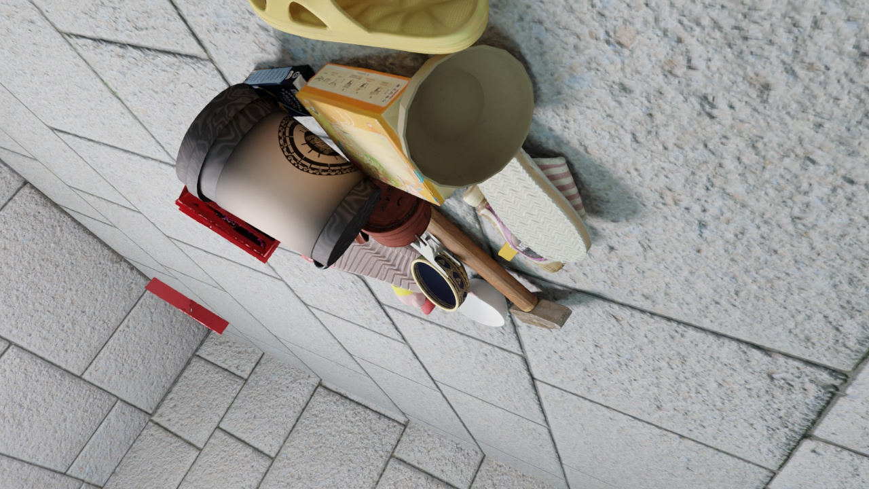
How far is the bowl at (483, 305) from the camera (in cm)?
116.0
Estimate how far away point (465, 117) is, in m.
0.630
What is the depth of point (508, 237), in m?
0.831
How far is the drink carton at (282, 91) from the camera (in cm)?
87.8
